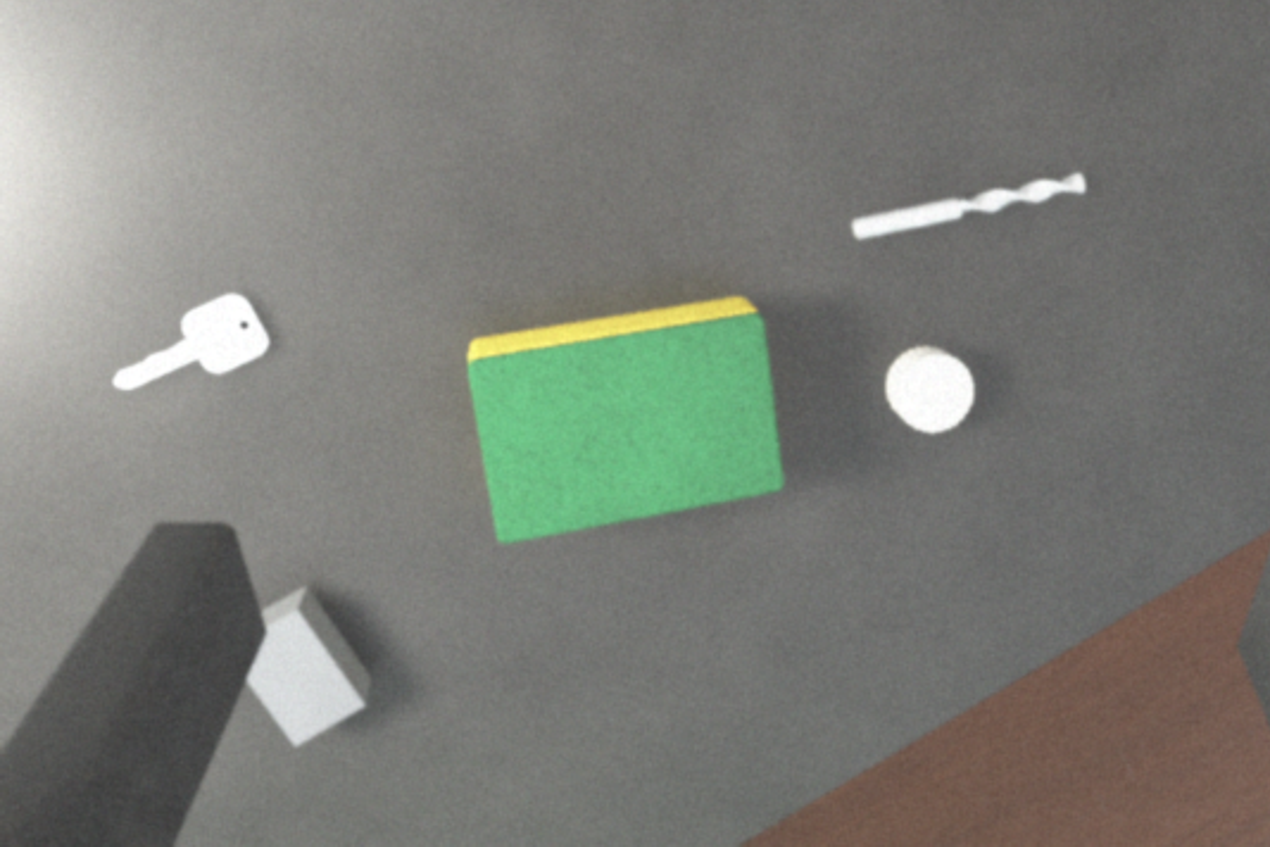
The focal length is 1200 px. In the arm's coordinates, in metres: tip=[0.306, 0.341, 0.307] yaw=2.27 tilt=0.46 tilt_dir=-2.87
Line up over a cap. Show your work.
Cap: pixel (928, 389)
Going straight down, the gripper lands at: (582, 217)
Gap right in the picture ~ 0.130 m
Gap up in the picture ~ -0.066 m
Picture right, in the arm's axes = (cos(yaw), sin(yaw)) = (cos(2.27), sin(2.27)) = (-0.644, 0.765)
Picture up, in the arm's axes = (-sin(yaw), cos(yaw)) = (-0.765, -0.644)
Move = gap right * picture right + gap up * picture up = 0.130 * (-0.644, 0.765) + (-0.066) * (-0.765, -0.644) = (-0.033, 0.142) m
Goal = tip + move = (0.306, 0.341) + (-0.033, 0.142) = (0.273, 0.483) m
Distance to move = sqrt((-0.033)**2 + 0.142**2) = 0.146 m
Lined up already (within 0.02 m)? 0.146 >= 0.02, so no
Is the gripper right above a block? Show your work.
Block: pixel (305, 669)
Going straight down, the gripper lands at: (582, 217)
Gap right in the picture ~ -0.100 m
Gap up in the picture ~ -0.158 m
Picture right, in the arm's axes = (cos(yaw), sin(yaw)) = (cos(2.27), sin(2.27)) = (-0.644, 0.765)
Picture up, in the arm's axes = (-sin(yaw), cos(yaw)) = (-0.765, -0.644)
Move = gap right * picture right + gap up * picture up = -0.100 * (-0.644, 0.765) + (-0.158) * (-0.765, -0.644) = (0.185, 0.025) m
Goal = tip + move = (0.306, 0.341) + (0.185, 0.025) = (0.491, 0.366) m
Distance to move = sqrt(0.185**2 + 0.025**2) = 0.187 m
Lined up (within 0.02 m)? 0.187 >= 0.02, so no
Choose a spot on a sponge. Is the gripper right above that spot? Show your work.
Sponge: pixel (626, 417)
Going straight down, the gripper lands at: (582, 217)
Gap right in the picture ~ 0.012 m
Gap up in the picture ~ -0.066 m
Picture right, in the arm's axes = (cos(yaw), sin(yaw)) = (cos(2.27), sin(2.27)) = (-0.644, 0.765)
Picture up, in the arm's axes = (-sin(yaw), cos(yaw)) = (-0.765, -0.644)
Move = gap right * picture right + gap up * picture up = 0.012 * (-0.644, 0.765) + (-0.066) * (-0.765, -0.644) = (0.043, 0.052) m
Goal = tip + move = (0.306, 0.341) + (0.043, 0.052) = (0.349, 0.393) m
Distance to move = sqrt(0.043**2 + 0.052**2) = 0.067 m
Lined up (within 0.02 m)? 0.067 >= 0.02, so no
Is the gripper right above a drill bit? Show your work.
Drill bit: pixel (957, 208)
Going straight down, the gripper lands at: (582, 217)
Gap right in the picture ~ 0.141 m
Gap up in the picture ~ 0.003 m
Picture right, in the arm's axes = (cos(yaw), sin(yaw)) = (cos(2.27), sin(2.27)) = (-0.644, 0.765)
Picture up, in the arm's axes = (-sin(yaw), cos(yaw)) = (-0.765, -0.644)
Move = gap right * picture right + gap up * picture up = 0.141 * (-0.644, 0.765) + 0.003 * (-0.765, -0.644) = (-0.093, 0.106) m
Goal = tip + move = (0.306, 0.341) + (-0.093, 0.106) = (0.213, 0.447) m
Distance to move = sqrt((-0.093)**2 + 0.106**2) = 0.141 m
Lined up (within 0.02 m)? 0.141 >= 0.02, so no
